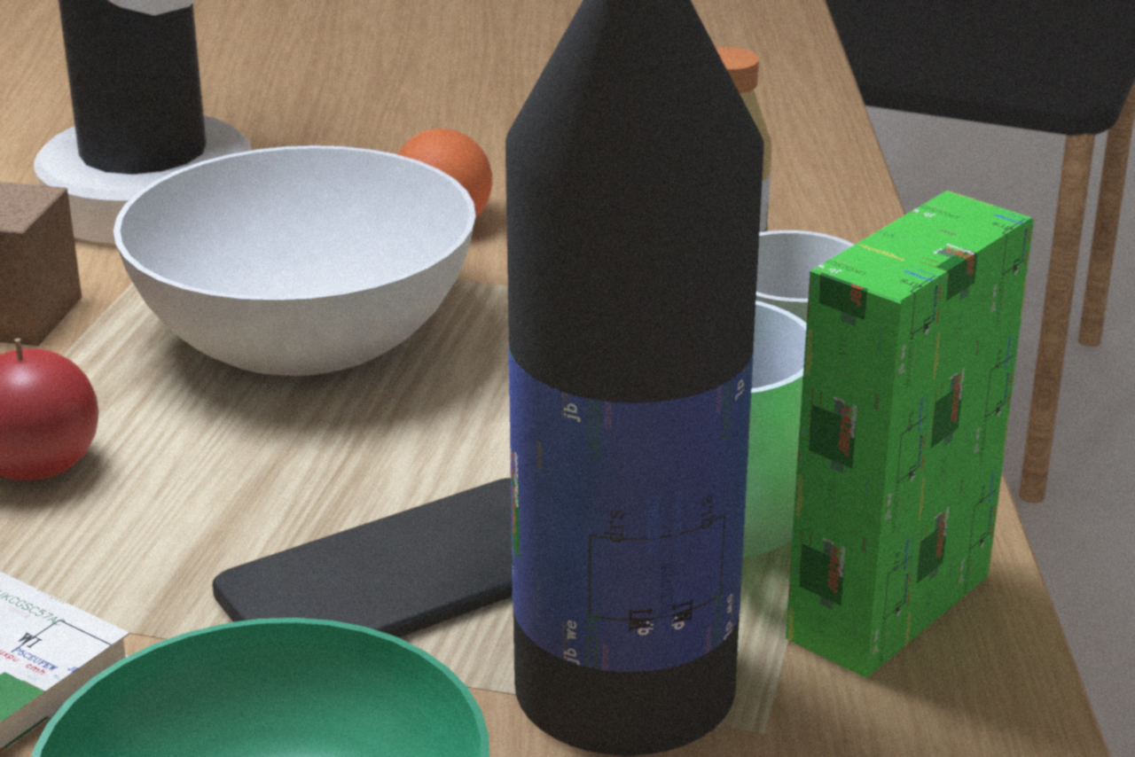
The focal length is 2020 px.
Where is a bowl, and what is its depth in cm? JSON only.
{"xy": [296, 250], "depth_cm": 109.5}
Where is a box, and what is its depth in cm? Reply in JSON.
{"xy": [904, 426], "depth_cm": 75.4}
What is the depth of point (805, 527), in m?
0.794
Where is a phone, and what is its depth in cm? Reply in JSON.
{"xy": [387, 568], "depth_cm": 85.6}
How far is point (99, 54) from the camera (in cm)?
111.2
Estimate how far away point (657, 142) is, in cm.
64.8
